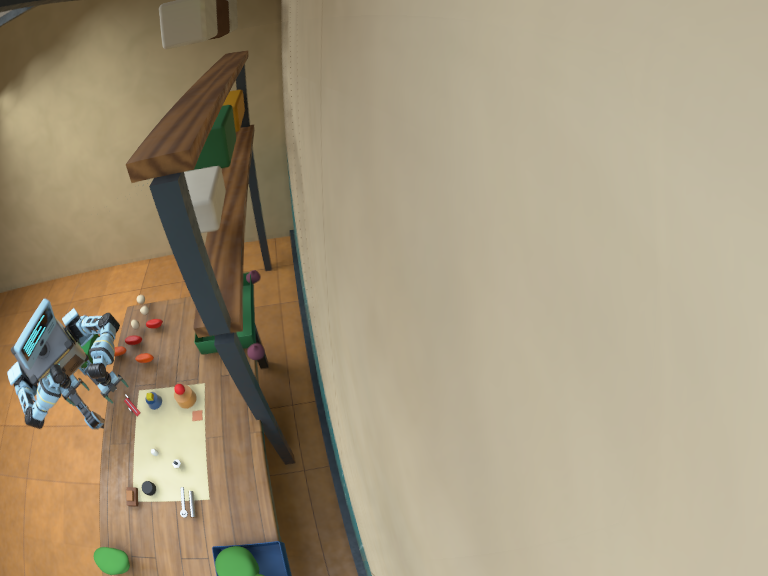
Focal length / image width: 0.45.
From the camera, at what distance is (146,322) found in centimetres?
177.2

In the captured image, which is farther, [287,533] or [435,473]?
[287,533]

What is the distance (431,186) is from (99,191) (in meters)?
3.872

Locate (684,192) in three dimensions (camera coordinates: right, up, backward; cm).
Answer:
(2.7, 0.9, -2.2)

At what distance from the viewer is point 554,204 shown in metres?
0.041

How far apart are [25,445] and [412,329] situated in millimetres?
3696

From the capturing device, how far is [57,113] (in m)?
1.842

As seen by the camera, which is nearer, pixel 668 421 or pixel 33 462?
pixel 668 421

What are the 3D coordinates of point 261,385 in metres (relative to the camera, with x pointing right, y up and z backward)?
(-0.923, -0.734, -2.437)

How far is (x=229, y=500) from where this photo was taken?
1.181m

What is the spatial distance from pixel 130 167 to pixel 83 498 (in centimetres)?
260.8

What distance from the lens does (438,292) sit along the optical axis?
3.29 inches

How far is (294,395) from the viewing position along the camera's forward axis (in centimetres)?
241.1

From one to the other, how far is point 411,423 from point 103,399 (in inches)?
125.24

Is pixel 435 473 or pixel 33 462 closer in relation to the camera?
pixel 435 473

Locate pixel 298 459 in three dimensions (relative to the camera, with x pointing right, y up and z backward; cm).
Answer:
(-57.0, -114.3, -207.5)

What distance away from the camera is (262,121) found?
2710 millimetres

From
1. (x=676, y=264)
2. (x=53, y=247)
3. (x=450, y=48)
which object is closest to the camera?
(x=676, y=264)

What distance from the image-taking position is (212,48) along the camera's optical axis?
209.6cm

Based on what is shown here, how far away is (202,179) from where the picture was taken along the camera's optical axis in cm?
117.7

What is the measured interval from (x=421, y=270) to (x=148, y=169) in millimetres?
790

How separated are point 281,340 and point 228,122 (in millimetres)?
1804

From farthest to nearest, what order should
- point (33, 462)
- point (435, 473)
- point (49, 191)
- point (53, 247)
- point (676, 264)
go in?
point (53, 247)
point (49, 191)
point (33, 462)
point (435, 473)
point (676, 264)
